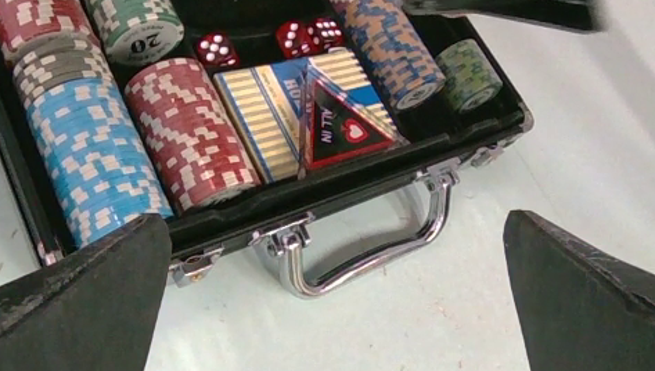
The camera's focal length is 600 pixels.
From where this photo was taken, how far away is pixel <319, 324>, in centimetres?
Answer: Estimated at 29.6 cm.
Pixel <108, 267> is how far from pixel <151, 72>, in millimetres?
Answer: It comes to 174 mm.
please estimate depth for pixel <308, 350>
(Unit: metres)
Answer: I'd estimate 0.288 m.
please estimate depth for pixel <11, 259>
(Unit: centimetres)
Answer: 25.2 cm.
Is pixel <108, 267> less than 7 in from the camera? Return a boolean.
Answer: True
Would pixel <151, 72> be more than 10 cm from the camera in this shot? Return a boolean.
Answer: True
